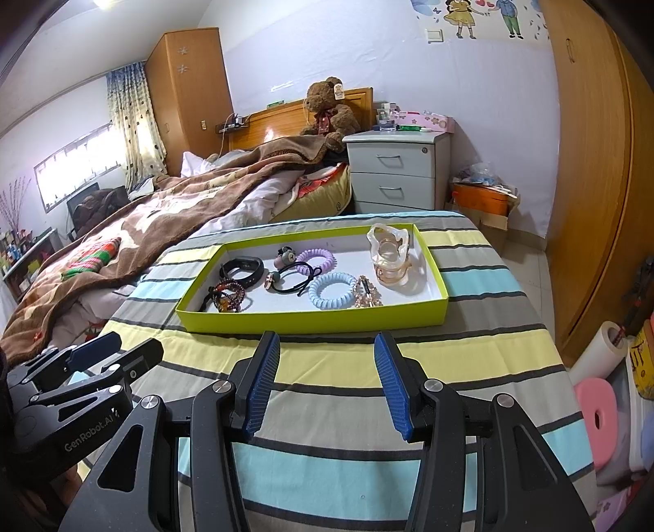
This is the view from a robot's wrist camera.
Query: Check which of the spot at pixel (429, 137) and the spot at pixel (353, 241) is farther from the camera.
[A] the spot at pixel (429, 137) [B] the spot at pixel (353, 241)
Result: [A] the spot at pixel (429, 137)
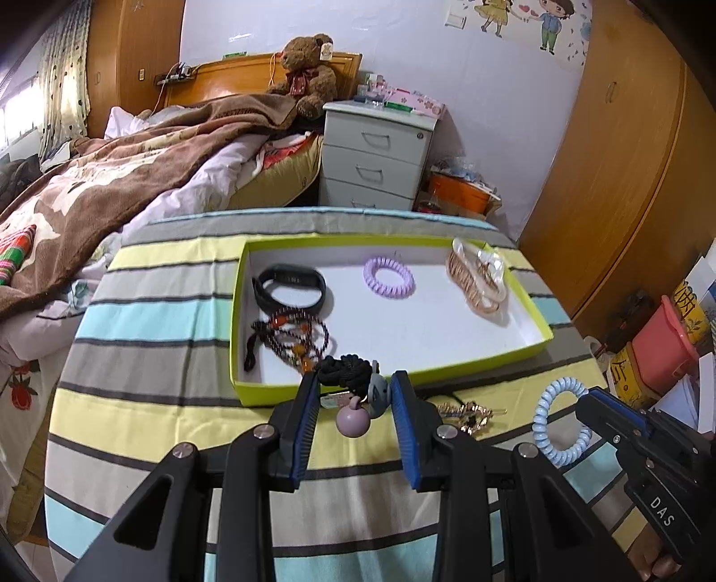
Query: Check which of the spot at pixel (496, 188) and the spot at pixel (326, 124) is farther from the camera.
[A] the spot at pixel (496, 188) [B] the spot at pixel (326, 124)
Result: [A] the spot at pixel (496, 188)
